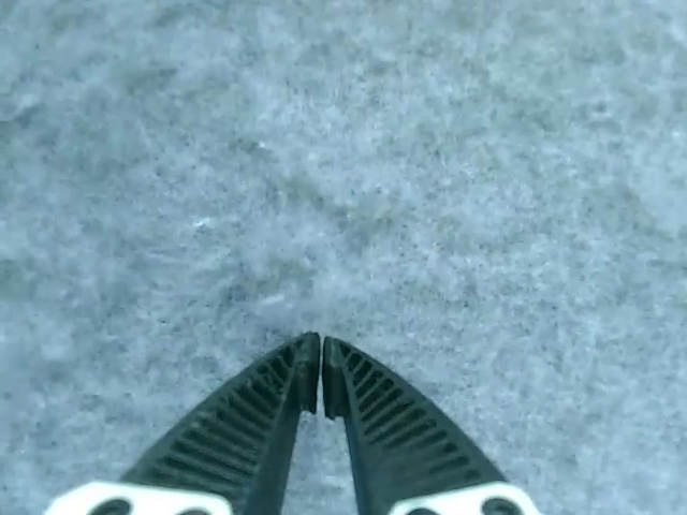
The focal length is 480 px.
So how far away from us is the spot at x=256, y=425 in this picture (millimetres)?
Approx. 95 millimetres.

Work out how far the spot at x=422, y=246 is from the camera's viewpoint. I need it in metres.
Approx. 0.138 metres.

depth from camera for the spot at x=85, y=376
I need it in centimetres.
Approx. 13.5 centimetres.

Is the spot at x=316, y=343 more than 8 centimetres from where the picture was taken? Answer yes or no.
Yes.

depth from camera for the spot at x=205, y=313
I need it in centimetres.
Approx. 13.6 centimetres.

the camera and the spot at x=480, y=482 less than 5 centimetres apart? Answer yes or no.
No.

